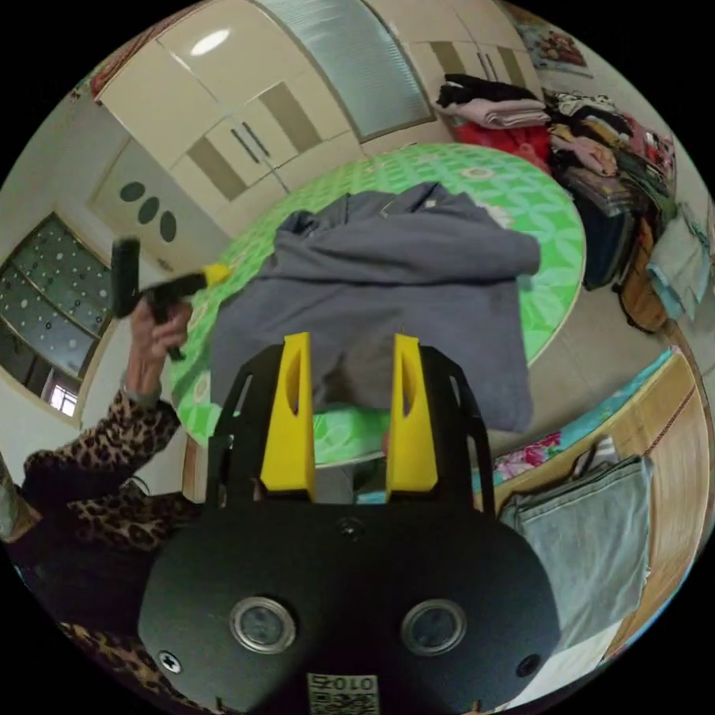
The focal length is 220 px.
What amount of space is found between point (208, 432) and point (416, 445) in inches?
15.77

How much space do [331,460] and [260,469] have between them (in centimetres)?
17.7

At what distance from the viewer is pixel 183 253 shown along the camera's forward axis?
1.767m

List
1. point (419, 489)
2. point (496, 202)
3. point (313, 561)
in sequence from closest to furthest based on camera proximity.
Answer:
point (313, 561), point (419, 489), point (496, 202)

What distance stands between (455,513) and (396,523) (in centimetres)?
1.6

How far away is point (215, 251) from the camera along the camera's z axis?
1854 mm

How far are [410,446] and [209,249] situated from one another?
259.3 cm

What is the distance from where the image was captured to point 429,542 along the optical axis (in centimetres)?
4.0

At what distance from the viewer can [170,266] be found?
5.969 ft

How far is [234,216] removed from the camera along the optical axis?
1.113m

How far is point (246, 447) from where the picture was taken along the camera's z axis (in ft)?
0.220

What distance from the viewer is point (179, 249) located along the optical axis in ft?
5.622

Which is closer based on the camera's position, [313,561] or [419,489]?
[313,561]

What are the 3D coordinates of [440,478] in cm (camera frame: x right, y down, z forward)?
(2.7, 3.8, 6.1)

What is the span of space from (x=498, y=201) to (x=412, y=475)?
1.621 feet

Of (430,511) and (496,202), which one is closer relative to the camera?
(430,511)

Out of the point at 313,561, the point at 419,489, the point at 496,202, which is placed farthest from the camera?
the point at 496,202

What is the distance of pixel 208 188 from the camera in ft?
3.013

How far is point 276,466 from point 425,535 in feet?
0.158

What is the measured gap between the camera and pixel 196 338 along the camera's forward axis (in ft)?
1.715

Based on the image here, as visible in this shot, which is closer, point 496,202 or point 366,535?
point 366,535

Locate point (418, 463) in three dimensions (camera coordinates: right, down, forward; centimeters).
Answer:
(2.0, 3.4, 6.5)

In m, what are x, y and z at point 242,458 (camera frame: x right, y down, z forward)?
(-0.039, 0.033, 0.064)
